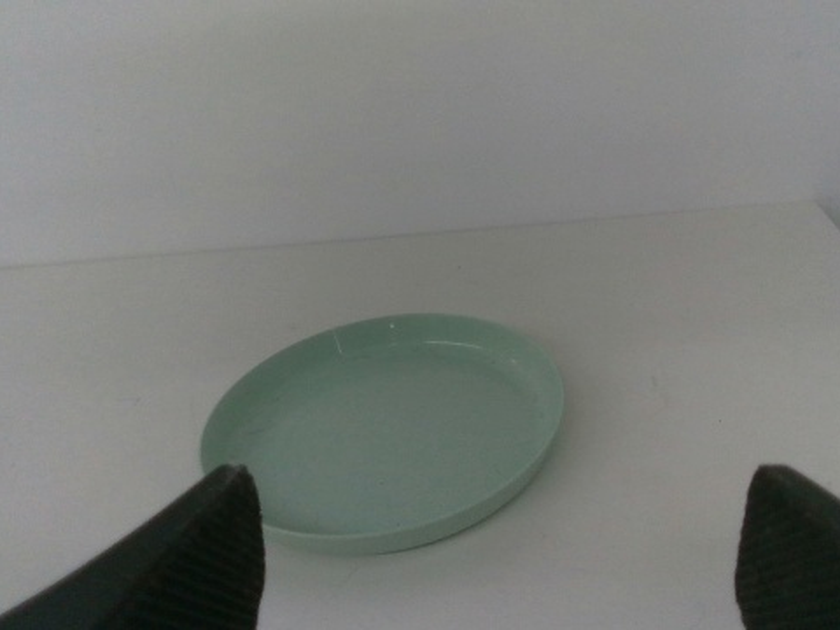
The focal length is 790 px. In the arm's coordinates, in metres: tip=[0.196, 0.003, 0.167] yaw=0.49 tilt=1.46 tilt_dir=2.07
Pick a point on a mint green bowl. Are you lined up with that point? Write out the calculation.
Mint green bowl: at (389, 429)
Where the gripper would land, going straight down: below the image
Error right in the image ≈ -0.060 m
Error up in the image ≈ 0.249 m
Image right, in the arm's axes = (cos(yaw), sin(yaw)) = (cos(0.49), sin(0.49)) = (0.882, 0.471)
Image up, in the arm's axes = (-sin(yaw), cos(yaw)) = (-0.471, 0.882)
Move = error right · image right + error up · image up = -0.060 · (0.882, 0.471) + 0.249 · (-0.471, 0.882) = (-0.170, 0.191) m
New position = tip + move = (0.196, 0.003) + (-0.170, 0.191) = (0.026, 0.194) m
Length of the move = √((-0.170)² + 0.191²) = 0.256 m
Lined up (within 0.02 m)? 0.256 ≥ 0.02, so no
